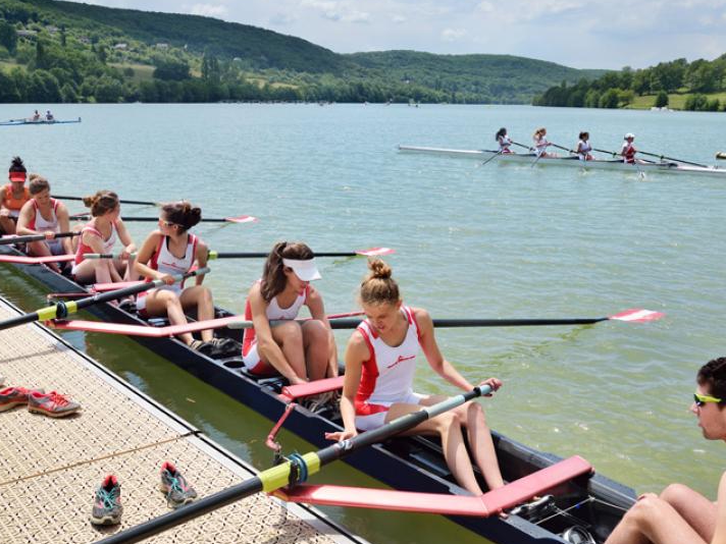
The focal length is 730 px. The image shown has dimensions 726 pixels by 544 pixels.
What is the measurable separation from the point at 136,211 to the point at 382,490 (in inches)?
710

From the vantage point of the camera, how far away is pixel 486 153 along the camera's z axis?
31.5 metres

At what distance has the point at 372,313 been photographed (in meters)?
4.61

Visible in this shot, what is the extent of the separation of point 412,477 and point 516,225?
530 inches

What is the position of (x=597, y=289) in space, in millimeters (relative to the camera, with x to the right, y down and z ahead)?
(3794, 290, 11615)

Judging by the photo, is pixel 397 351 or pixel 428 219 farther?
pixel 428 219

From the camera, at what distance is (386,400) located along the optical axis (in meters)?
4.97

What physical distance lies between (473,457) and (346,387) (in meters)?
0.97

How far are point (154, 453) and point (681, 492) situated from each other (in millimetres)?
3465

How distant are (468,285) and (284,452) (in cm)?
632

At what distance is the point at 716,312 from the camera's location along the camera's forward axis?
1025 cm

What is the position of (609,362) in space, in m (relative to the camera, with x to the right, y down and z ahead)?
(2.89, 1.06, 8.41)

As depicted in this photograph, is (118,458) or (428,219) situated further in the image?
(428,219)

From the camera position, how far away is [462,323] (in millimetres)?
6807

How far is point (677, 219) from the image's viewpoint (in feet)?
58.7

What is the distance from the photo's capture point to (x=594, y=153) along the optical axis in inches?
1619

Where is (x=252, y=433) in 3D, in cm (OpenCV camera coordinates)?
(-100, 147, 671)

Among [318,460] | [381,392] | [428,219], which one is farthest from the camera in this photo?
[428,219]

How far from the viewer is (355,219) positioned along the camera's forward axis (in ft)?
61.9

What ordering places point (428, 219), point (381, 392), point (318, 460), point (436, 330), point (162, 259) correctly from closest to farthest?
1. point (318, 460)
2. point (381, 392)
3. point (162, 259)
4. point (436, 330)
5. point (428, 219)

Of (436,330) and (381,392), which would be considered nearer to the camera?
(381,392)

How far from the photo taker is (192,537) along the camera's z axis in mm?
4233

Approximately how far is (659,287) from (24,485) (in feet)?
32.1
